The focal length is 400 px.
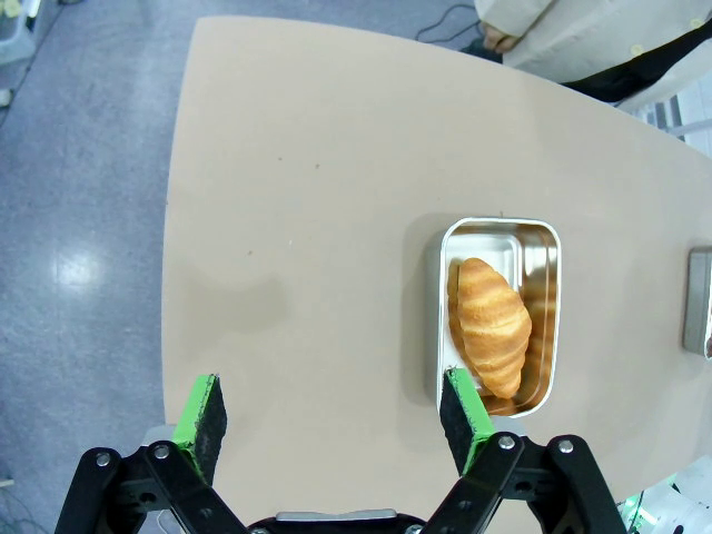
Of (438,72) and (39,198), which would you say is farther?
(39,198)

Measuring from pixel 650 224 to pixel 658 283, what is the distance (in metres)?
0.085

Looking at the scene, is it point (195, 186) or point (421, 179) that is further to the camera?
point (421, 179)

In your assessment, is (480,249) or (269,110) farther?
(480,249)

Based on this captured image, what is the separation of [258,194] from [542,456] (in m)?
0.302

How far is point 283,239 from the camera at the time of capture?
0.346m

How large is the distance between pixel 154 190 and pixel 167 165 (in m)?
0.086

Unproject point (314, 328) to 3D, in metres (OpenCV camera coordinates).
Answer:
(-0.037, 0.050, 0.358)

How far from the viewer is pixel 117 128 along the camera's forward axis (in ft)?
3.421

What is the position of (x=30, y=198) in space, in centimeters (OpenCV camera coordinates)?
(-105.1, -23.9, 98.9)

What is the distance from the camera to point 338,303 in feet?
1.183

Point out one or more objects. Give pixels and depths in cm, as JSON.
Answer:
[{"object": "container", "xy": [553, 293], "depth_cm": 36.5}]

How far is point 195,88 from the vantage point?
316mm

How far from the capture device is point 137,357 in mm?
1101

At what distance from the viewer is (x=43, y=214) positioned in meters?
1.005

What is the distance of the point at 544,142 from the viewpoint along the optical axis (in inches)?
15.63

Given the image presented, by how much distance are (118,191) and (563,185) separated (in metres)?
1.161

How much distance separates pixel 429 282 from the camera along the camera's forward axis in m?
0.378
